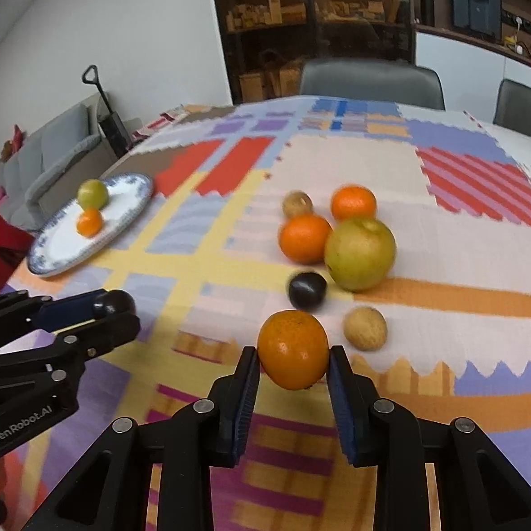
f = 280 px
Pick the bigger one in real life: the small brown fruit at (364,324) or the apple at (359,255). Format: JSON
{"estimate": "apple"}

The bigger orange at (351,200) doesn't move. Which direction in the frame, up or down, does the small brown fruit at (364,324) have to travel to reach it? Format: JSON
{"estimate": "up"}

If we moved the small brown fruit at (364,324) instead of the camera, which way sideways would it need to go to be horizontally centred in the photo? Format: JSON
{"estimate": "left"}

